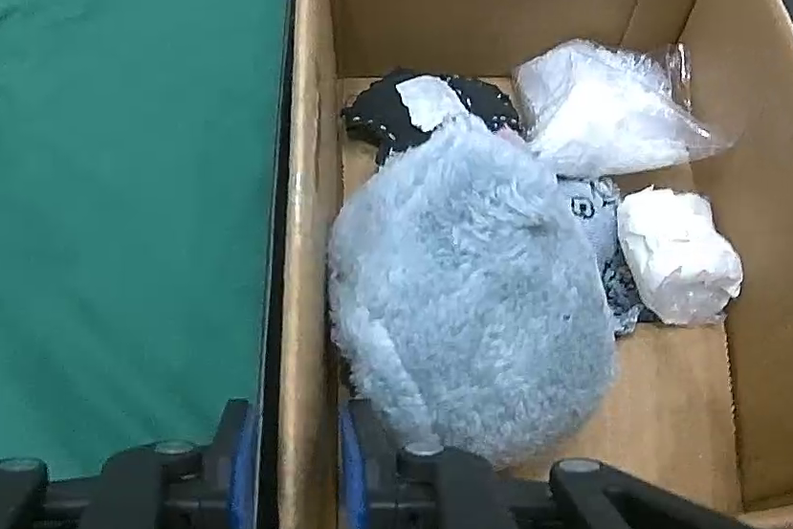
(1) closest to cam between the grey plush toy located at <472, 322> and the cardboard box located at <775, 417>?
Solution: the grey plush toy
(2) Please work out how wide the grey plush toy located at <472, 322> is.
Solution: roughly 2 inches
